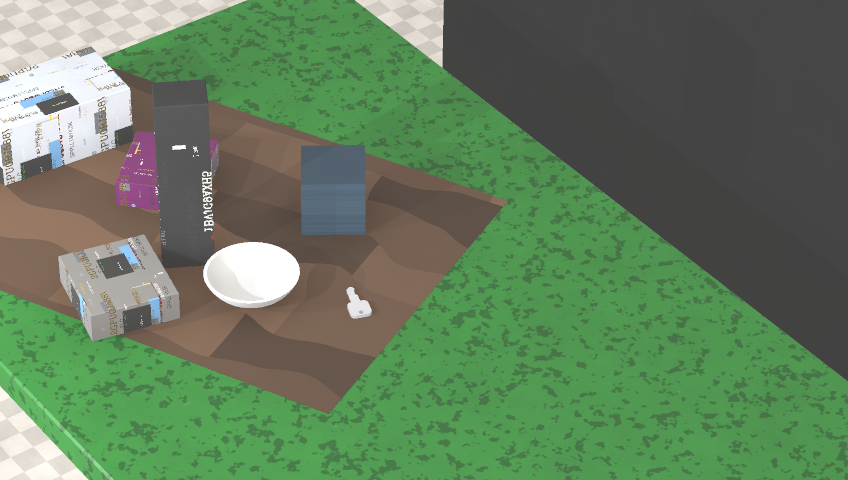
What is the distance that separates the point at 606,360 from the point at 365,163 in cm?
33.2

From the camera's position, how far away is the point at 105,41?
13.377 ft

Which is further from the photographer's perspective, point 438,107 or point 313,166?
point 438,107

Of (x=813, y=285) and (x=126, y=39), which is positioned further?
(x=126, y=39)

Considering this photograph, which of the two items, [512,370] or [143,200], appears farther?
[143,200]

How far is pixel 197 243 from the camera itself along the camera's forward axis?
2.362 meters

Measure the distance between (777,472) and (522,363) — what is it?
0.767ft

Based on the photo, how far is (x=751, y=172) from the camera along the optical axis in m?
2.562

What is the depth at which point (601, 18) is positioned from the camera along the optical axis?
266.6cm

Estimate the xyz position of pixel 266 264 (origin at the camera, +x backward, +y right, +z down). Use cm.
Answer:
(-236.9, -13.4, 2.1)

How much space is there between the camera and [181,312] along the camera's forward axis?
233.1 centimetres

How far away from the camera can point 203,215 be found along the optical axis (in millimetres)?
2344

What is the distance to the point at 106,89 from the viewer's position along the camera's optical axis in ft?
8.120

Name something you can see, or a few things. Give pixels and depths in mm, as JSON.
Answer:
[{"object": "key", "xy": [357, 305], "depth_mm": 2336}, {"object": "box", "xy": [183, 172], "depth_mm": 2314}]

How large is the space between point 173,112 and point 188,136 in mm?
28

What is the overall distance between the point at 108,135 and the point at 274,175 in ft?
0.506

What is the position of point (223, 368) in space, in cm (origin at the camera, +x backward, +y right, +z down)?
(-227.6, -16.3, 10.5)

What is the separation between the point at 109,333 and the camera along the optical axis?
230.1 centimetres
